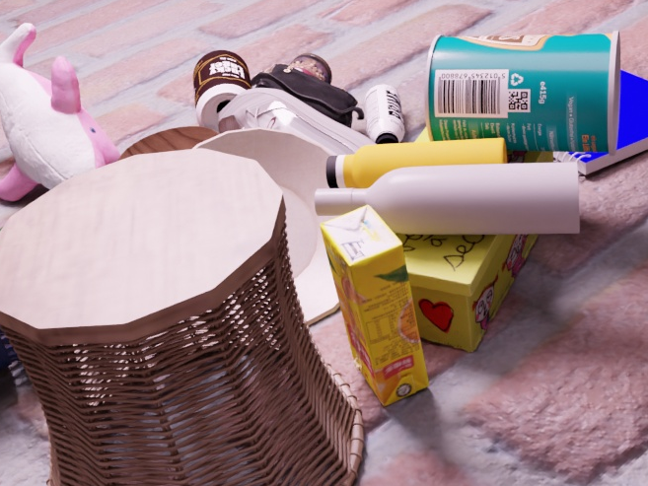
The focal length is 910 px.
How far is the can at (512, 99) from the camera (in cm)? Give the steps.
Opposite edges: (427, 92), (618, 92)
Physical size: about 15.8 cm
Size in pixels = 618 - 427 = 191 px
Depth = focal length * physical size / size in pixels = 910 * 15.8 / 191 = 75.3 cm
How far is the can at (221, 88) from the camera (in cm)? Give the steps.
Opposite edges: (218, 50), (218, 132)
Physical size: about 9.9 cm
Size in pixels = 132 - 50 = 82 px
Depth = focal length * physical size / size in pixels = 910 * 9.9 / 82 = 109.9 cm
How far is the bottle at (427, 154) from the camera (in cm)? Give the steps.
Opposite edges: (326, 173), (504, 141)
Physical size: about 14.7 cm
Size in pixels = sqrt((504 - 326)^2 + (173 - 141)^2) = 181 px
Depth = focal length * physical size / size in pixels = 910 * 14.7 / 181 = 73.9 cm
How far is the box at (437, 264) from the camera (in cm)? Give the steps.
Opposite edges: (365, 147), (473, 351)
Physical size: about 19.5 cm
Size in pixels = sqrt((473 - 365)^2 + (351 - 147)^2) = 231 px
Depth = focal length * physical size / size in pixels = 910 * 19.5 / 231 = 76.8 cm
